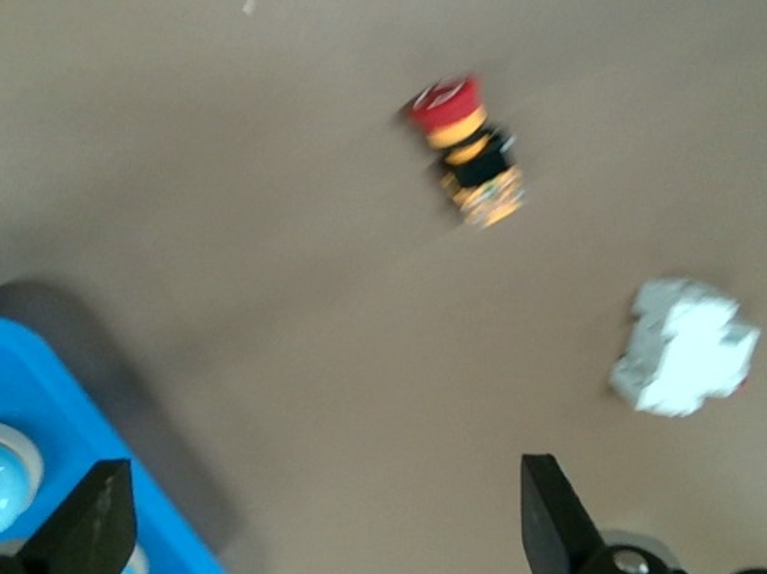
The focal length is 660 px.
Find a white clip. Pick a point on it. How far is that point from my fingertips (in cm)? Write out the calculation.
Where the fingertips would meet: pixel (326, 469), depth: about 16.4 cm
White clip: pixel (686, 348), depth: about 40.8 cm
Forward = object depth - fingertip depth = 40.8 - 16.4 = 24.4 cm
Right of the fingertips: about 20.7 cm
Down from the fingertips: about 1.4 cm
Straight-line distance = sqrt(forward^2 + right^2 + down^2) = sqrt(24.4^2 + 20.7^2 + 1.4^2) = 32.0 cm
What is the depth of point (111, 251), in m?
0.362
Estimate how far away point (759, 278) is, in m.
0.446
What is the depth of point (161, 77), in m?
0.340
